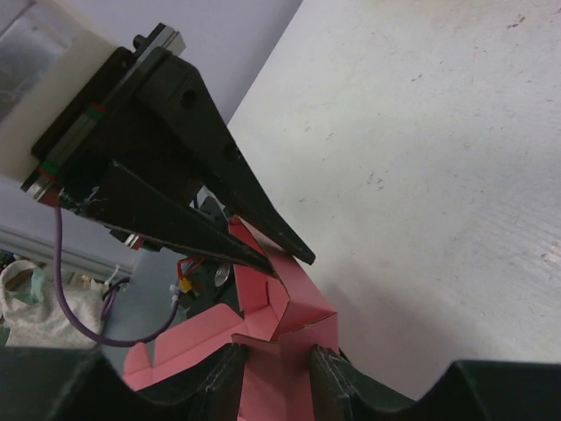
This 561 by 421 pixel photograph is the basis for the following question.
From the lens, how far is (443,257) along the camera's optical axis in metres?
0.205

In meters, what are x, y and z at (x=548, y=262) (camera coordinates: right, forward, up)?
(0.126, 0.164, -0.024)

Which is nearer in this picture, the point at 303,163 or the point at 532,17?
the point at 532,17

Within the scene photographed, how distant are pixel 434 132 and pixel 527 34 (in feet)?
0.255

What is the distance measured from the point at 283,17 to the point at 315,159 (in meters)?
0.479

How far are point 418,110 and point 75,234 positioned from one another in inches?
24.67

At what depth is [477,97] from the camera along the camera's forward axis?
9.03 inches

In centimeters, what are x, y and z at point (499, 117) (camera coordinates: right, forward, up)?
(13.3, 21.2, 5.7)

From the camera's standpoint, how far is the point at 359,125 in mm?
316

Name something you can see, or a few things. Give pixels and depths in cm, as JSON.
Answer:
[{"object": "pink panel", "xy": [293, 310], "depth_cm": 14.0}]

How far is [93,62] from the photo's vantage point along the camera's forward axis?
111 mm

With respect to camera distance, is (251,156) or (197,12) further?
(197,12)

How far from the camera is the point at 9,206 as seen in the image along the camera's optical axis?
0.593m

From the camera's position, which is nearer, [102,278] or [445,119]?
[445,119]

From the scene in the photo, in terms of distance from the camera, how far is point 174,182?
14.6cm

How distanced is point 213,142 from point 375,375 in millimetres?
166

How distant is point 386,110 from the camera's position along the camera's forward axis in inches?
11.59

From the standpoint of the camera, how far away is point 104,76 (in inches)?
4.49
